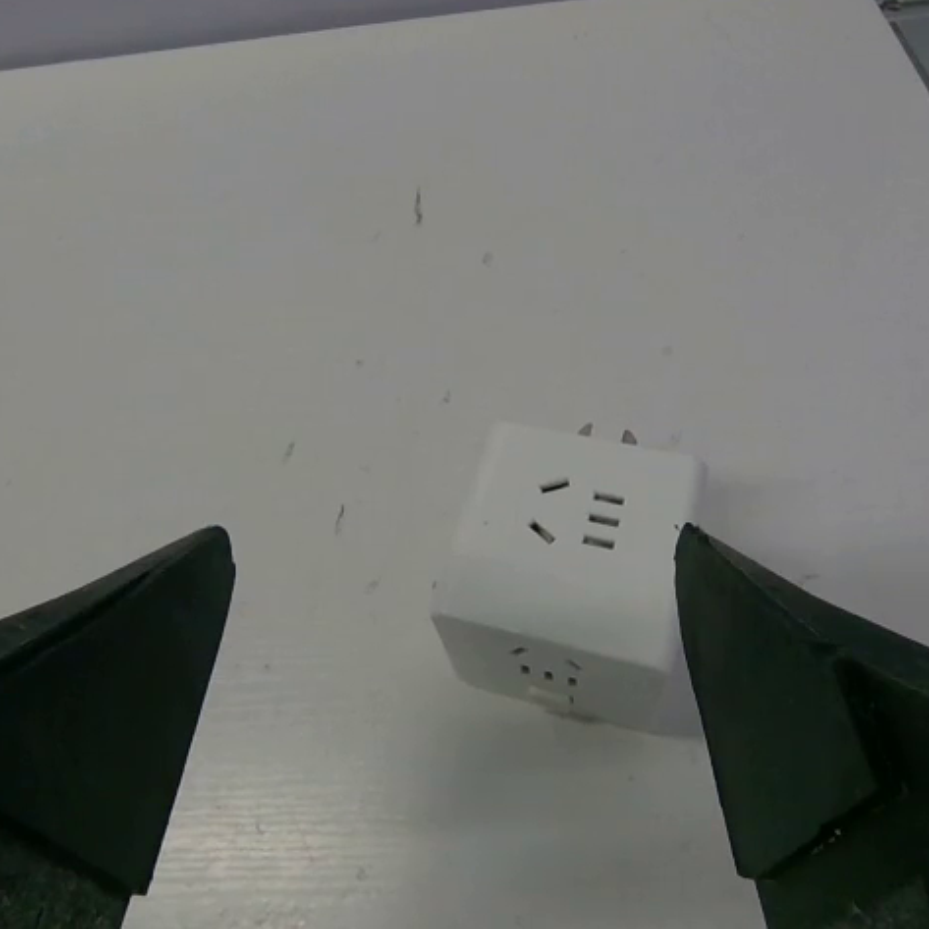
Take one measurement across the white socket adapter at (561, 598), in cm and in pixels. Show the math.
True span ≈ 7.8 cm
Endpoints: (541, 704), (594, 438)
Span in the image = √((594 - 541)² + (704 - 438)²) = 271 px
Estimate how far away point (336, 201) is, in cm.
36.5
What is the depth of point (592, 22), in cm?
42.4
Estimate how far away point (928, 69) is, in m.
0.387
